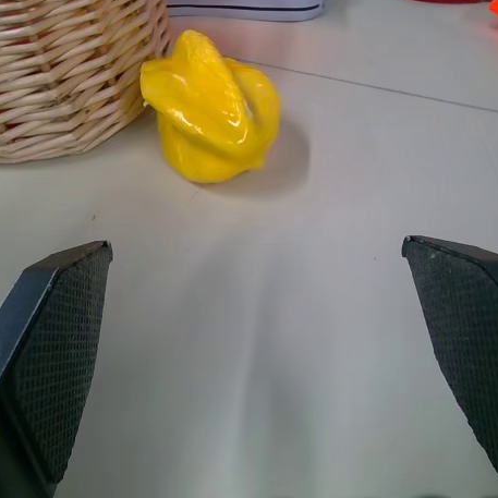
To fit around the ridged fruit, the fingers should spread 6.3 centimeters.
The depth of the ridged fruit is 20.5 centimeters.
